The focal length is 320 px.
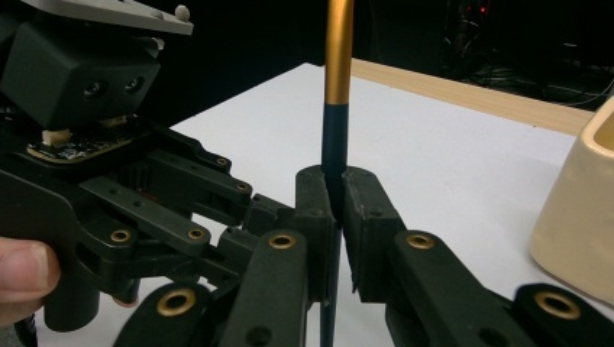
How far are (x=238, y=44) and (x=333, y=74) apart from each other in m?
1.356

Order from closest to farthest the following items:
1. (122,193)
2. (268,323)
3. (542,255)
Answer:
(268,323), (122,193), (542,255)

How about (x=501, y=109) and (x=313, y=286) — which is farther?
(x=501, y=109)

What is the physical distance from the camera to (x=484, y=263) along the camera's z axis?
0.239 meters

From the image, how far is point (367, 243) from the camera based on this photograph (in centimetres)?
7.3

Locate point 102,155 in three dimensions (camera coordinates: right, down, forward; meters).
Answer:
(-0.082, -0.007, 0.126)

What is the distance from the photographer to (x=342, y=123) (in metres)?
0.082

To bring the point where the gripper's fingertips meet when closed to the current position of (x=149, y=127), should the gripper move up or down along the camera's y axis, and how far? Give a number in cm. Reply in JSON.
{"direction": "up", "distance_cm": 2.9}

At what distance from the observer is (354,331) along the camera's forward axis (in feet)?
0.710

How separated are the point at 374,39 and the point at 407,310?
5.531ft

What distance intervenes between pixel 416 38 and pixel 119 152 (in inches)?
65.21

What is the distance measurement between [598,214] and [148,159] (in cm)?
23.7

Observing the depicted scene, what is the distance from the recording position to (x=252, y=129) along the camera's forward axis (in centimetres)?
45.1

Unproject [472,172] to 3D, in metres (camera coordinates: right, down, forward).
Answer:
(0.168, 0.000, 0.317)

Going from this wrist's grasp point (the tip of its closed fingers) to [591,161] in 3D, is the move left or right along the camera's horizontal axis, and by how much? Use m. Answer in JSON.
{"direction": "right", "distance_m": 0.140}

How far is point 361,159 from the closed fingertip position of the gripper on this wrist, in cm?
25.5

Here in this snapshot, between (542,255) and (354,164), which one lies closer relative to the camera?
(542,255)

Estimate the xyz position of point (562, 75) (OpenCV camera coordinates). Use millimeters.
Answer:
(1350, -512, 1646)

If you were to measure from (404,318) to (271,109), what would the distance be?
0.447 meters

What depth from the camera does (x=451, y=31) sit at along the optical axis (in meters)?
1.596

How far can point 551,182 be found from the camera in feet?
0.950

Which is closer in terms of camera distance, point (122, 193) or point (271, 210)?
point (122, 193)

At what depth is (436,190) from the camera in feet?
1.005

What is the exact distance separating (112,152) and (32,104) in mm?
30

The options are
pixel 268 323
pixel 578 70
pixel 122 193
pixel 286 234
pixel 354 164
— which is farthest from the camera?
pixel 578 70

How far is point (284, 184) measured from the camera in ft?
1.141

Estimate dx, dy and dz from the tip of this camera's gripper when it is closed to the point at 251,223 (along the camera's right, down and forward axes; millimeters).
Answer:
(-33, 16, 27)
